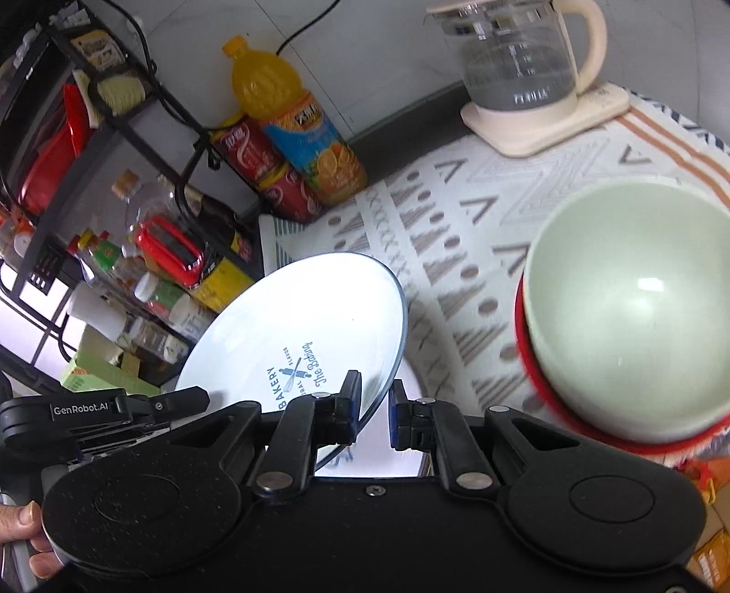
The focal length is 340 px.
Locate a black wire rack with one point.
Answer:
[137, 137]

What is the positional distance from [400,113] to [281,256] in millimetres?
280

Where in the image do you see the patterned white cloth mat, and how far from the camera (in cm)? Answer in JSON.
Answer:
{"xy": [456, 228], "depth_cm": 34.1}

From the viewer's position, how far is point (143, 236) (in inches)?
11.81

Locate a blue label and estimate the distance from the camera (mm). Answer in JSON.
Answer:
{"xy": [297, 123], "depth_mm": 362}

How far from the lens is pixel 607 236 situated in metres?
0.17

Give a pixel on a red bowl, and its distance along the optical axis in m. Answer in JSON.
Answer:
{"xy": [542, 392], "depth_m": 0.150}

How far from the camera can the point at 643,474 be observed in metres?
0.05

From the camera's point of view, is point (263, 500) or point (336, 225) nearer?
point (263, 500)

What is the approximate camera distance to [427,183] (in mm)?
400

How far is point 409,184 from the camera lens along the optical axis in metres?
0.41

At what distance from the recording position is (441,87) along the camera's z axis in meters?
0.45

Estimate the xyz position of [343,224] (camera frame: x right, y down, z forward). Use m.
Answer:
(-0.042, -0.101, 0.439)

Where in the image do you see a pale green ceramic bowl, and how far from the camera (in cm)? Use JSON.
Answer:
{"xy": [634, 310], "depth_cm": 17.9}

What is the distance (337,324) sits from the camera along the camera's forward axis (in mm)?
182

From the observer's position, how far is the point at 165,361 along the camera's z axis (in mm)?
456

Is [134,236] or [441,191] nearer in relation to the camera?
[134,236]

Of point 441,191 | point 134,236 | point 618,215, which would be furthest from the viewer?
point 441,191

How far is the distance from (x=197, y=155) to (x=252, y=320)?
279 millimetres

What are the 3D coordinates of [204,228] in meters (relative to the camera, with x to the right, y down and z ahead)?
(-0.173, -0.074, 0.310)

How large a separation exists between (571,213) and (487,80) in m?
0.23

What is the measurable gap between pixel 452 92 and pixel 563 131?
0.20 metres
